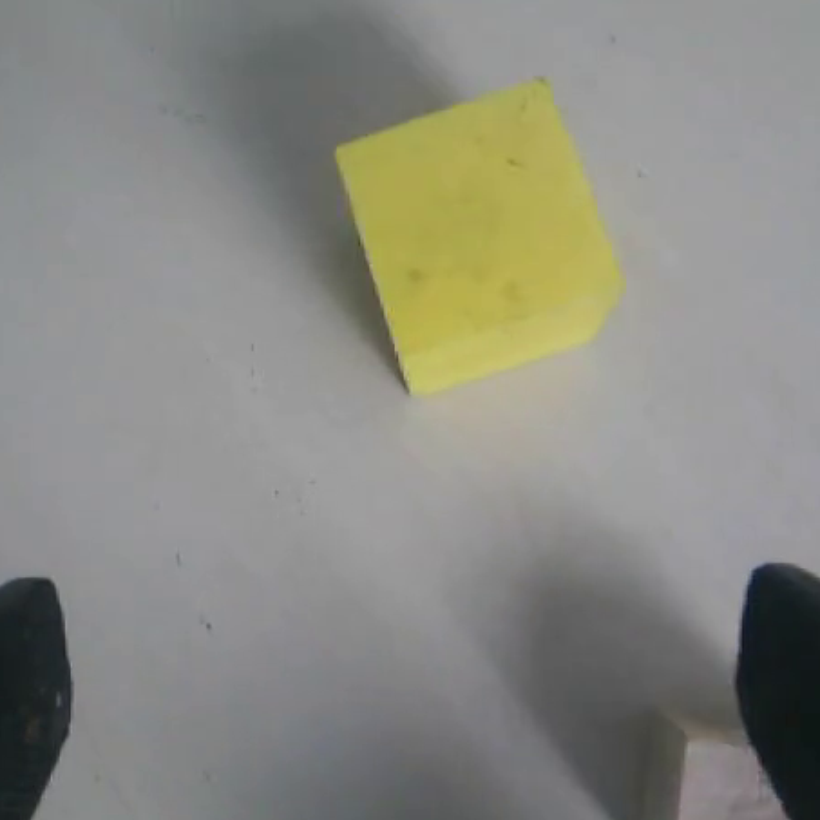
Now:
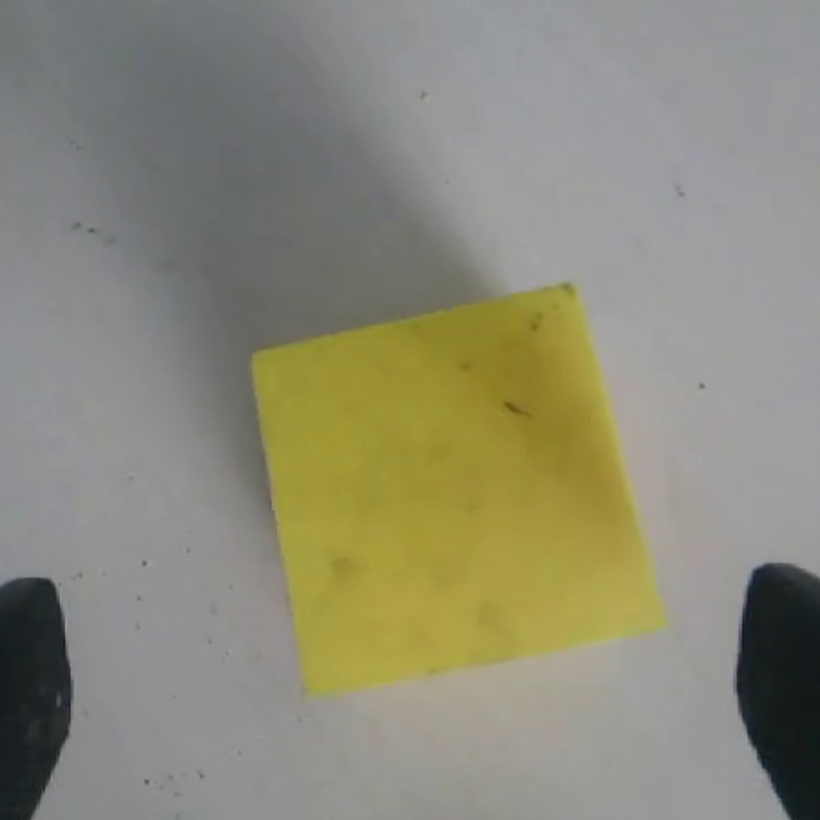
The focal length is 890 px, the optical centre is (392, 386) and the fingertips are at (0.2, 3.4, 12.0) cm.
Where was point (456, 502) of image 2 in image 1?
[482, 226]
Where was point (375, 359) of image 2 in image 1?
[419, 140]
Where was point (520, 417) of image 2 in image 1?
[518, 168]
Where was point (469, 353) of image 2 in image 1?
[480, 131]
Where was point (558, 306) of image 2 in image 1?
[536, 92]
